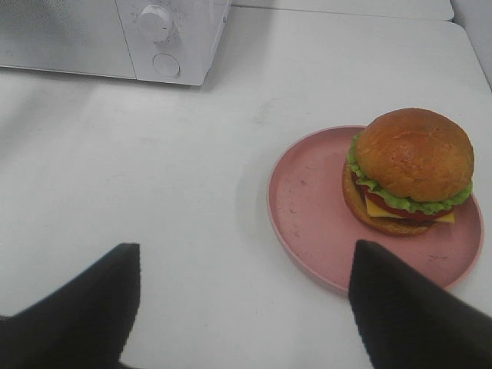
Q: How far must I push the gripper forward so the fingertips line up with the burger @ [411, 170] in mm?
A: 212 millimetres ahead.
Q: Looking at the image, how far left or right of the fingertips is the burger @ [411, 170] in mm?
A: Estimate: 150 millimetres to the right.
